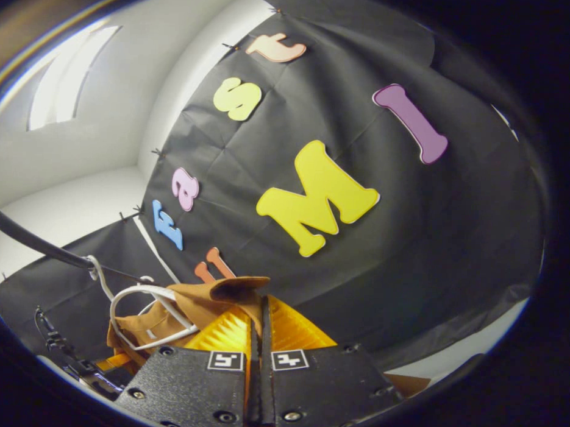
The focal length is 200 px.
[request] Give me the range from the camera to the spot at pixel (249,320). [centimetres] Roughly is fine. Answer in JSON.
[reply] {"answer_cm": 10}
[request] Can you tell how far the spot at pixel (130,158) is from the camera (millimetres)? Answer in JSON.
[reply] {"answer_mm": 1884}
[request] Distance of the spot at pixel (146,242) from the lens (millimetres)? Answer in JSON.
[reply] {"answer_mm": 1111}
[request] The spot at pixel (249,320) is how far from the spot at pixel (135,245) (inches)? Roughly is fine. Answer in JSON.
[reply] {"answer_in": 55}
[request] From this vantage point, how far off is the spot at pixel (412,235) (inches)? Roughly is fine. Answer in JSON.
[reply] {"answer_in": 20}
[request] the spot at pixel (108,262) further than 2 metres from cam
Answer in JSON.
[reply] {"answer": false}
